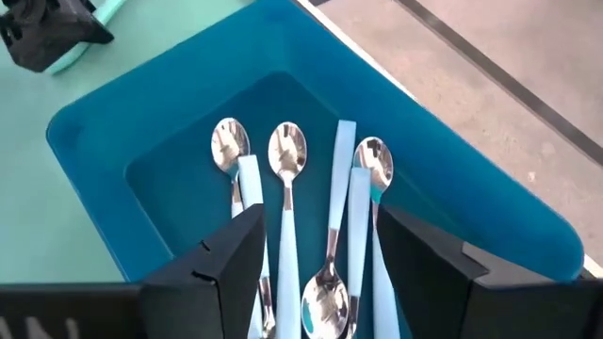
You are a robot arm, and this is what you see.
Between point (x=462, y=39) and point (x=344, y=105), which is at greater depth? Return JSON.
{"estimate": "point (x=462, y=39)"}
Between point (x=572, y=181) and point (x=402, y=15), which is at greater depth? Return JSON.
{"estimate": "point (x=402, y=15)"}
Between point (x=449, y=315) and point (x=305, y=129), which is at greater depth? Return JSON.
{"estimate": "point (x=305, y=129)"}
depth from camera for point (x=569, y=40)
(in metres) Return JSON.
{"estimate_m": 1.506}
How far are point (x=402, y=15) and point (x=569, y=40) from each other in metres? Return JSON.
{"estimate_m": 0.820}
